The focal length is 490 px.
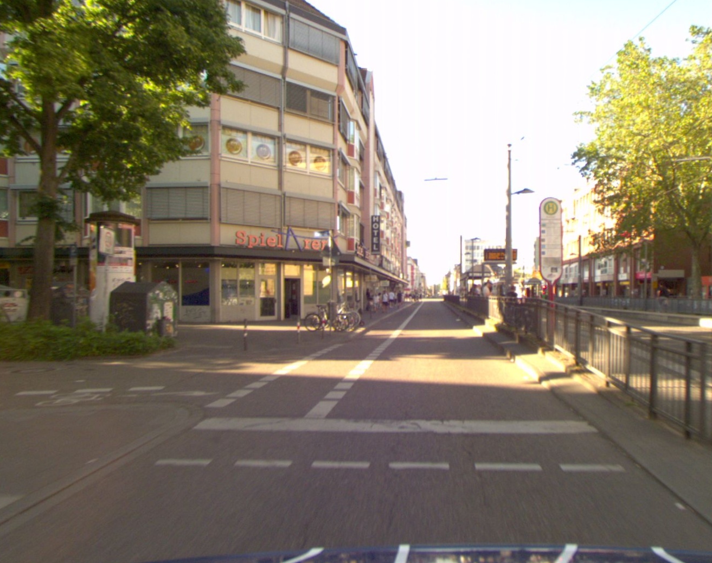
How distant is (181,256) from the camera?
2336cm

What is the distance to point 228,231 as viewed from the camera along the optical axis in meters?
24.4

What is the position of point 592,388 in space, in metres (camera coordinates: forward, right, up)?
(6.81, 3.46, -1.55)

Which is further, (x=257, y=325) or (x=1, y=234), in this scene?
(x=1, y=234)

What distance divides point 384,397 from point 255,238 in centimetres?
1761

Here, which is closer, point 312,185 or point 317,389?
point 317,389

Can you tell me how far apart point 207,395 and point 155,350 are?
5218 mm

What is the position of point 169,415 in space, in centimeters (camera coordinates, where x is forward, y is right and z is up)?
(689, -247, -181)

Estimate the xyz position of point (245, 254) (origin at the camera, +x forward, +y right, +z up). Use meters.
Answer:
(23.70, -4.99, 1.21)

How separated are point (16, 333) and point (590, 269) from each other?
2671 inches

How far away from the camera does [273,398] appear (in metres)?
7.87

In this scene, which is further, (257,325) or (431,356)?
(257,325)

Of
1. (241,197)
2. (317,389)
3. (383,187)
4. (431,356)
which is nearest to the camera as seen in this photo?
(317,389)

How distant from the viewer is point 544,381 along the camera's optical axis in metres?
7.88

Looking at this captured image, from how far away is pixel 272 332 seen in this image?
65.8 feet

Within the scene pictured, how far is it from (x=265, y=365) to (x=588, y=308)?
28.6 m

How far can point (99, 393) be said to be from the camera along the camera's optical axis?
860cm

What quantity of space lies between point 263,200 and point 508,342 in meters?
16.0

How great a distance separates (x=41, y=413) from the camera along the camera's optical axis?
7180mm

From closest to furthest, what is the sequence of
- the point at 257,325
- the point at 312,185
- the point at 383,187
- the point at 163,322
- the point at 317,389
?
the point at 317,389 → the point at 163,322 → the point at 257,325 → the point at 312,185 → the point at 383,187

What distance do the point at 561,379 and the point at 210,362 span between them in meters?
8.16

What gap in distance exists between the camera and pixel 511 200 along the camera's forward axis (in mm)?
16483

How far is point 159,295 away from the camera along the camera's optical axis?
1545 centimetres
